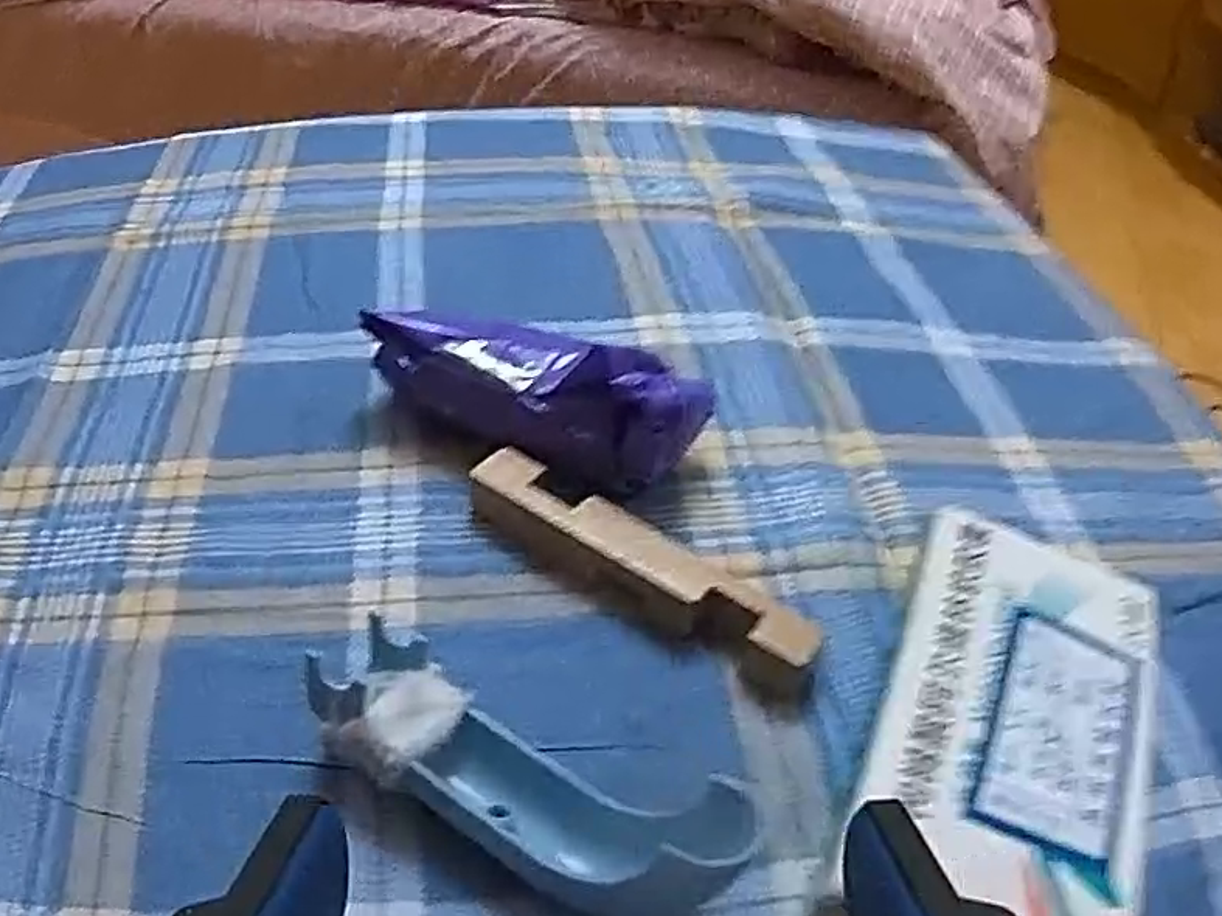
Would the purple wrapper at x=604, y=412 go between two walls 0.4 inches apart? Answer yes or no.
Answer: No
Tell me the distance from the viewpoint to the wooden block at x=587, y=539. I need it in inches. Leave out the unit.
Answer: 7.0
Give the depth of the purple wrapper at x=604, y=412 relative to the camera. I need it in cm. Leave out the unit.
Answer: 18.5
